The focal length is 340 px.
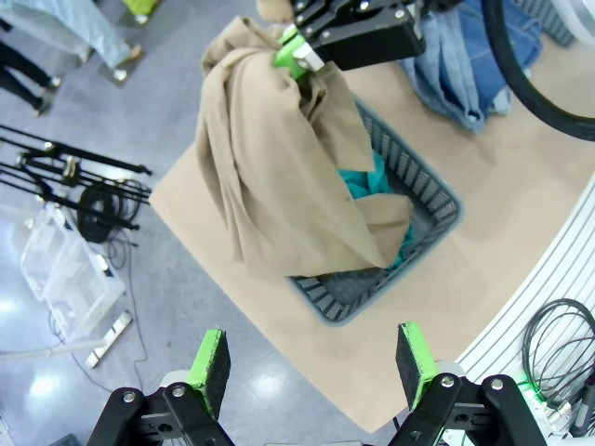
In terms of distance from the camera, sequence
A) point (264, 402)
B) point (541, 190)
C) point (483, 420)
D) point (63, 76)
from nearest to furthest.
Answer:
point (483, 420)
point (541, 190)
point (264, 402)
point (63, 76)

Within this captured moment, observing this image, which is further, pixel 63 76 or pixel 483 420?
pixel 63 76

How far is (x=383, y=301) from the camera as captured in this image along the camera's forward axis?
502mm

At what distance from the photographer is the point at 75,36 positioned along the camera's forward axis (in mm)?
1717

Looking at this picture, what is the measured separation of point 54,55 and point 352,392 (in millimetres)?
3264

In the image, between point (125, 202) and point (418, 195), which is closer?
point (418, 195)

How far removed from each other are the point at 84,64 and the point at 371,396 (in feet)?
8.88

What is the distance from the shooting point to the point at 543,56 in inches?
18.40

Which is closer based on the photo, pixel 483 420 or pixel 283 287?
pixel 483 420

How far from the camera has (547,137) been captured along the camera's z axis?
458mm

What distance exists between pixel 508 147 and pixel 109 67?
2357 mm

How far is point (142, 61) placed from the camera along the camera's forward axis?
179.9cm

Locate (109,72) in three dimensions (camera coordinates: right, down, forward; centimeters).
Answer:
(-127.1, -102.3, 187.4)

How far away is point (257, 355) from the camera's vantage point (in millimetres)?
1447

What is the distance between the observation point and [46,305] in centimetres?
180.4

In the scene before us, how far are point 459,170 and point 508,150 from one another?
0.10 meters

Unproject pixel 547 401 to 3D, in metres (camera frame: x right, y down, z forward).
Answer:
(0.529, 0.376, 0.495)

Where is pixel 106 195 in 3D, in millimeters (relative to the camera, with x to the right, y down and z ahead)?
(-1097, -164, 1726)

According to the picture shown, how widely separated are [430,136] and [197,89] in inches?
58.84

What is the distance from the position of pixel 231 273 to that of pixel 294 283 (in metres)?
0.19

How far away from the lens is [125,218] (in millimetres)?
1702

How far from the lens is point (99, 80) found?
1892mm

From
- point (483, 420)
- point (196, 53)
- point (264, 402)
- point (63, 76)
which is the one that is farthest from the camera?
point (63, 76)
